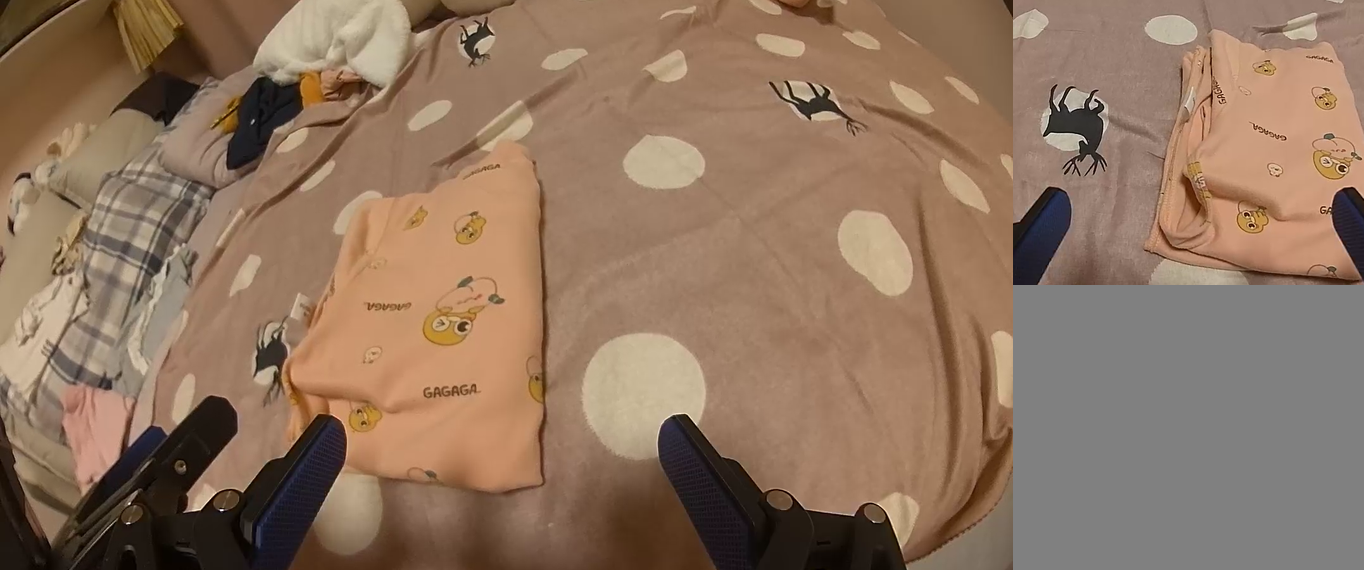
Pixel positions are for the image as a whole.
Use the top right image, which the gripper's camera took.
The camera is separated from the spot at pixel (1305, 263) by 18.9 cm.
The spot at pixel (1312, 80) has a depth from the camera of 27.8 cm.
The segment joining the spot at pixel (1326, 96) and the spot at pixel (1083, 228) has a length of 23.3 cm.
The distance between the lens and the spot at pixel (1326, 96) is 26.6 cm.
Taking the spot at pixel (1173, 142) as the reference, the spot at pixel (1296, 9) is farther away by 18.9 cm.
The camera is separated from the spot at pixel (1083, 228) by 20.5 cm.
